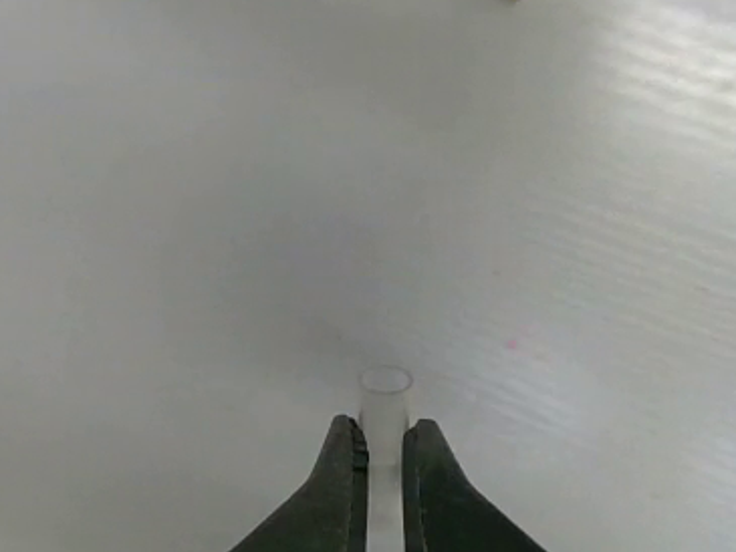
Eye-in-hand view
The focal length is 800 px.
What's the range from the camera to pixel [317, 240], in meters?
0.260 m.
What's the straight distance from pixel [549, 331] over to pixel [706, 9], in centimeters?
10.4 cm.
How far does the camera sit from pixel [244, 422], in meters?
0.284 m.
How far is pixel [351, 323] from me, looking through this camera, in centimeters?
26.5 cm.
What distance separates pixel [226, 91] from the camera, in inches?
10.0 in.
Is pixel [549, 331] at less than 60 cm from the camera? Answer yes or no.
Yes.
